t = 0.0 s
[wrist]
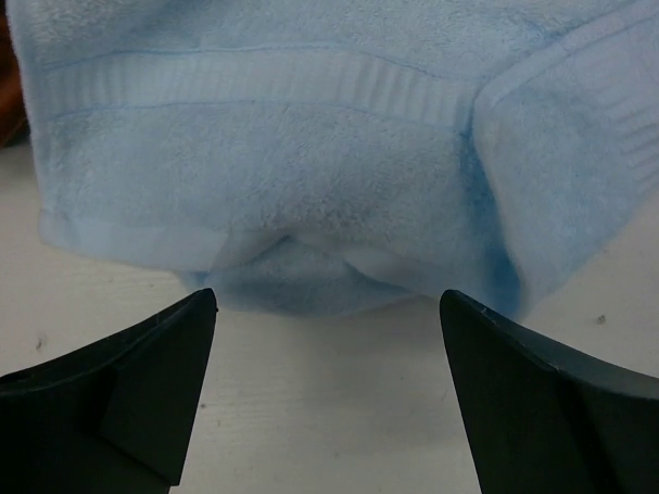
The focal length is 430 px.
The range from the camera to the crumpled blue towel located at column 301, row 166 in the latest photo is 15.7 cm.
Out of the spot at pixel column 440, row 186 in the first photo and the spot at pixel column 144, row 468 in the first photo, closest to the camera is the spot at pixel column 144, row 468 in the first photo.
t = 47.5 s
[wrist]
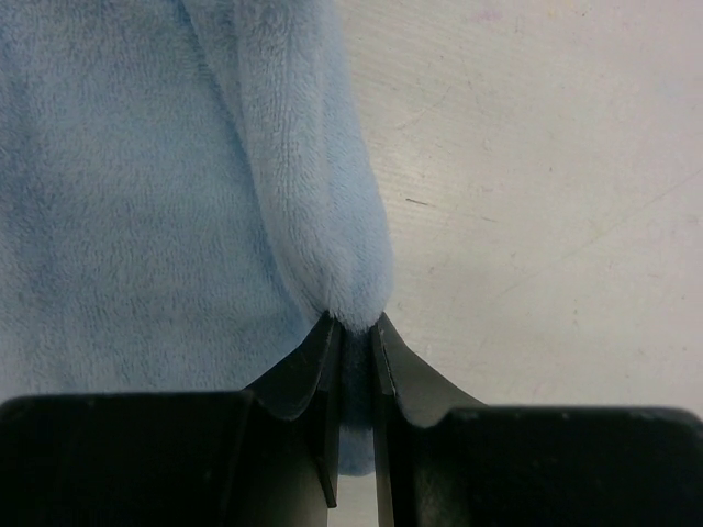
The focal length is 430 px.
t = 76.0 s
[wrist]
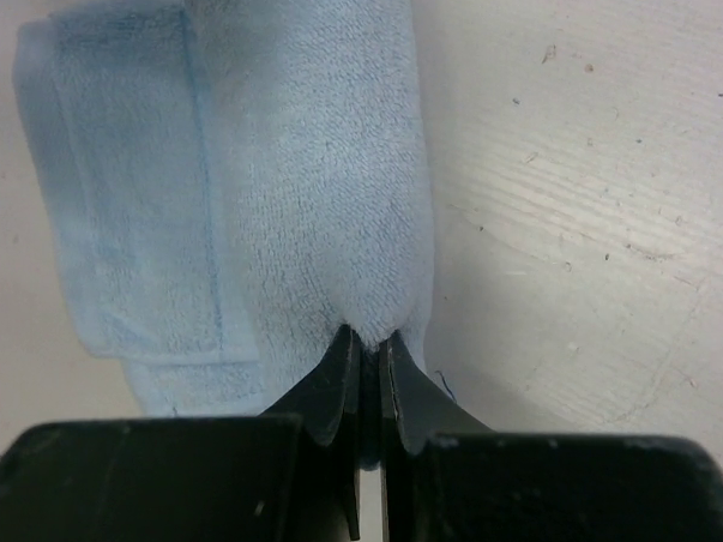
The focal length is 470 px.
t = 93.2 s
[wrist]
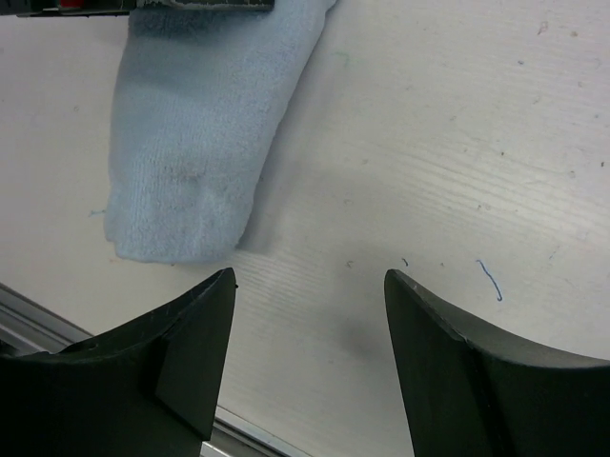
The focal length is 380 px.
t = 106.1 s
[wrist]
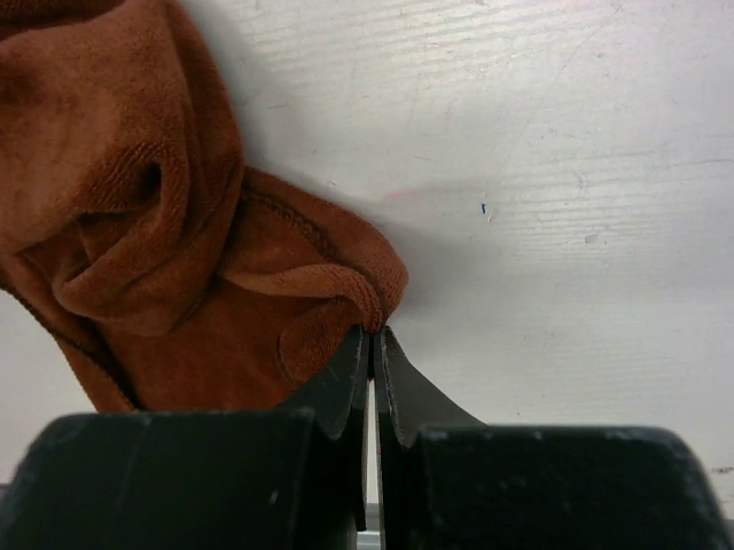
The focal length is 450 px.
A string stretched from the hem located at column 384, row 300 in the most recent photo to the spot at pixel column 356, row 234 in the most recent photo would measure 3.0 cm.
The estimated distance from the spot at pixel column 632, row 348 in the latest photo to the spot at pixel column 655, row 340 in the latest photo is 0.9 cm.
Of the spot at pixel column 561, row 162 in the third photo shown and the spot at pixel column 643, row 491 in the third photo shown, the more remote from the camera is the spot at pixel column 561, row 162 in the third photo shown.
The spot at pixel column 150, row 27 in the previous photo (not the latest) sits 18.4 cm from the camera.
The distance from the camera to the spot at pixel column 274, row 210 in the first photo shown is 15.8 cm.
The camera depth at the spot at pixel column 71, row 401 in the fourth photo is 5.2 cm.
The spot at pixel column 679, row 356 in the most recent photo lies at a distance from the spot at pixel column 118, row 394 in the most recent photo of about 26.9 cm.
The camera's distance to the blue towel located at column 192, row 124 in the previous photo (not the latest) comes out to 17.9 cm.
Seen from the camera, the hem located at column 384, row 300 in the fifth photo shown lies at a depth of 16.6 cm.
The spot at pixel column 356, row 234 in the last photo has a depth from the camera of 17.7 cm.
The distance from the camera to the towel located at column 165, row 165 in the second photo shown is 14.3 cm.
